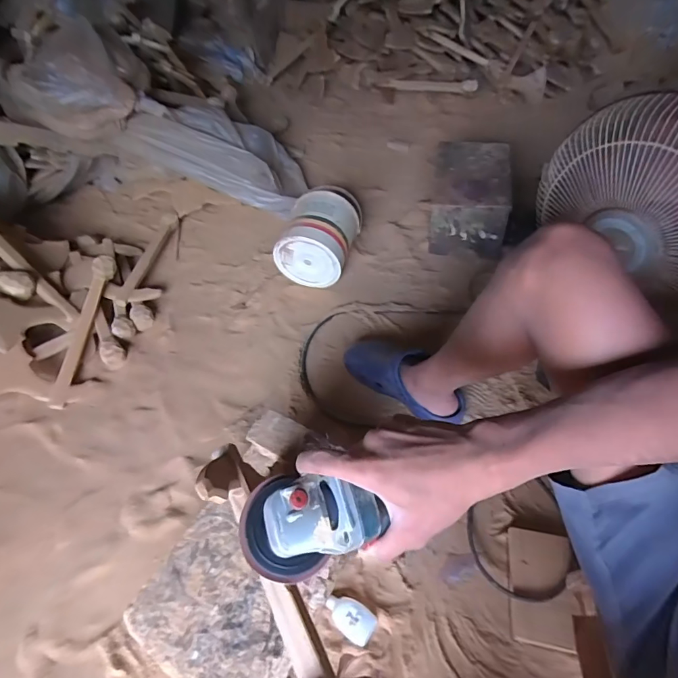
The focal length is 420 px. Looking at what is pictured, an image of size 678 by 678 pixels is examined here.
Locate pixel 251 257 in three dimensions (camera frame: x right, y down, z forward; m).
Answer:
(-0.249, -0.233, 1.182)

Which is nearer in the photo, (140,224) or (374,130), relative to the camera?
(140,224)

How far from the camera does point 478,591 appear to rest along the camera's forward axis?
64.1cm

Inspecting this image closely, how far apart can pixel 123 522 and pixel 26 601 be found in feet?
0.539

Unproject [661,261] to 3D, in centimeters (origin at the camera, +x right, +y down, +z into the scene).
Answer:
(42.0, -10.2, 53.3)

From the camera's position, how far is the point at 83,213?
4.387 feet

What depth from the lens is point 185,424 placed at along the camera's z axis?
865 millimetres

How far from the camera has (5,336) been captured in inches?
33.13

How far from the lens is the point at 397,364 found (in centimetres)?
82.5

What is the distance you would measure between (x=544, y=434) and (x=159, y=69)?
55.86 inches

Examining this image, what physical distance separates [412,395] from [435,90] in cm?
127.1

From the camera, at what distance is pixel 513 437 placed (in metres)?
0.331

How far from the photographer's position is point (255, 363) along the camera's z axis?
0.961 metres

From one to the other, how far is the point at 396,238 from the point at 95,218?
37.41 inches

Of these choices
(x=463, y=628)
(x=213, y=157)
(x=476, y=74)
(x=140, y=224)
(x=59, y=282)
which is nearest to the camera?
(x=463, y=628)

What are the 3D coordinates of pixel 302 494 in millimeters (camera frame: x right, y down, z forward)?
(-30, 128, 350)

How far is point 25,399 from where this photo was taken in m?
0.927

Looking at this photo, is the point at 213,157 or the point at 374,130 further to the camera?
the point at 374,130

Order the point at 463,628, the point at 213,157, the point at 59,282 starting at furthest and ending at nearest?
the point at 213,157, the point at 59,282, the point at 463,628

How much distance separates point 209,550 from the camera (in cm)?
56.4

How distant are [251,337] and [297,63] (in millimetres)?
1325

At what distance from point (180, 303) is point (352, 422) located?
56.2cm

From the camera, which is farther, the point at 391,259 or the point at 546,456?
the point at 391,259
